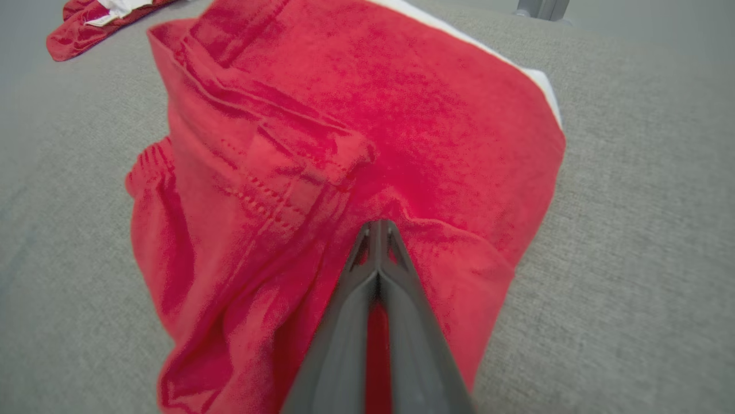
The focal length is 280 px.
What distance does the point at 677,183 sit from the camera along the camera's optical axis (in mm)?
125

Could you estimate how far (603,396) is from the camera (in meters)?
0.089

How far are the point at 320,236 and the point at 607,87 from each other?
0.636ft

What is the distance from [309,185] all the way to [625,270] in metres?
0.125

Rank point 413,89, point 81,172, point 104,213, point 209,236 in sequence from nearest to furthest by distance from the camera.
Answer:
point 209,236 → point 413,89 → point 104,213 → point 81,172

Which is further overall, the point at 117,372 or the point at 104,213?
the point at 104,213

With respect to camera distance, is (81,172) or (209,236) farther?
(81,172)

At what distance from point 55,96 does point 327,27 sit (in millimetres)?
314

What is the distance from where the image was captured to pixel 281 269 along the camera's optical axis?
0.093 meters

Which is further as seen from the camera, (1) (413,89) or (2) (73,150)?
(2) (73,150)

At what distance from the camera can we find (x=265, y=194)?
0.269ft

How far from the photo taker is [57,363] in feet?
0.411

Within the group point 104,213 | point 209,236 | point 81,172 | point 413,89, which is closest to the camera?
point 209,236

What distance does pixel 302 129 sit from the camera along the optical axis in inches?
4.20

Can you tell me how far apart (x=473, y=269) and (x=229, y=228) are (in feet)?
0.264

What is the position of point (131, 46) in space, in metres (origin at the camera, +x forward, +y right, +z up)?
(0.281, -0.242, 0.164)

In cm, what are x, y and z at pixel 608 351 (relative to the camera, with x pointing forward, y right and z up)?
(9.6, 8.5, -5.1)

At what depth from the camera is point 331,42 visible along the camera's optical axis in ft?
0.391

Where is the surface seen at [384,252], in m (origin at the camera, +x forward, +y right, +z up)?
(0.088, 0.006, -0.014)

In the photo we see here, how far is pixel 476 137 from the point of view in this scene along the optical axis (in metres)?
0.109

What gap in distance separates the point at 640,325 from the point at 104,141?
1.042ft

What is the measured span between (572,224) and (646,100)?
10.8 centimetres

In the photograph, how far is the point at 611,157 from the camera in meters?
0.137
